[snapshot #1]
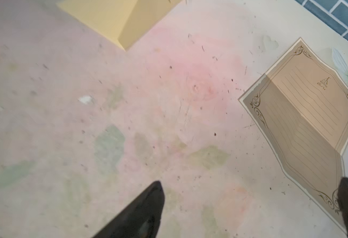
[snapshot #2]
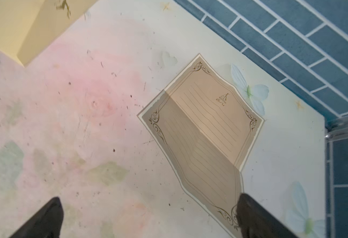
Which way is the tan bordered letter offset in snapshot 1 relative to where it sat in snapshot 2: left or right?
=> Right
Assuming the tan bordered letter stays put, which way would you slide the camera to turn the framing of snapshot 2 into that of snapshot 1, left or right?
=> Left
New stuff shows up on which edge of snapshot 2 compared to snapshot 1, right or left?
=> Right
